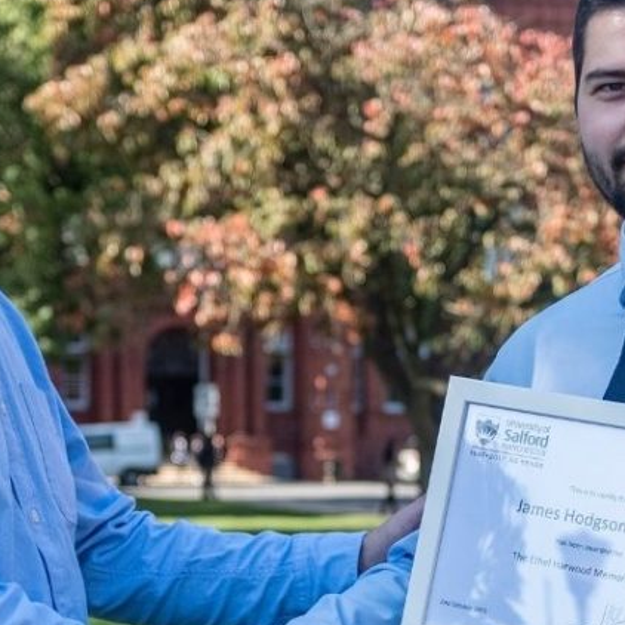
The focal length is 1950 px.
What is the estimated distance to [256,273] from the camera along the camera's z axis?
68.2 feet

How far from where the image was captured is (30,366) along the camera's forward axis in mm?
3551

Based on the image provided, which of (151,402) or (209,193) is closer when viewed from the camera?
(209,193)

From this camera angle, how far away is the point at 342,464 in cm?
6015

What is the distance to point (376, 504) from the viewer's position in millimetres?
42804

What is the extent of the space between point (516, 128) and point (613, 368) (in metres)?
18.6

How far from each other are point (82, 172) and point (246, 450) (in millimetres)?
29969

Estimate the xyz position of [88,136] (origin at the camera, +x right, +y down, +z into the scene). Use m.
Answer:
(-2.89, -2.26, 25.25)

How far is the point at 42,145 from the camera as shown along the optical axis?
1154 inches

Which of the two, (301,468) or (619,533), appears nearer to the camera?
(619,533)

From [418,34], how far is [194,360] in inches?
1651

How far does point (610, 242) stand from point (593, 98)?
18813 mm

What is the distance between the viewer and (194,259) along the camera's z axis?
75.9ft

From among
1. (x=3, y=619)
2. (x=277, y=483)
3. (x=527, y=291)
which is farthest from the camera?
(x=277, y=483)

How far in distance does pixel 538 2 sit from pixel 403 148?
147 feet

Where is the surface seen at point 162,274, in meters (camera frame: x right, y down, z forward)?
(-2.07, -0.52, 26.99)

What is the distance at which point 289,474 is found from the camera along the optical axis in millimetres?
60465

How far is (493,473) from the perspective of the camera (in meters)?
3.10

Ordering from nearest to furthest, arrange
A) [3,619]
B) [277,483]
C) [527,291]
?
[3,619]
[527,291]
[277,483]

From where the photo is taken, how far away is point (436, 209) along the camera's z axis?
21259 millimetres

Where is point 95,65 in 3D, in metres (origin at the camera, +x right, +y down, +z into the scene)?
(-2.66, -3.02, 24.09)

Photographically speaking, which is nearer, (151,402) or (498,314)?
(498,314)

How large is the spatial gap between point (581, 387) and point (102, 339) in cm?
3076
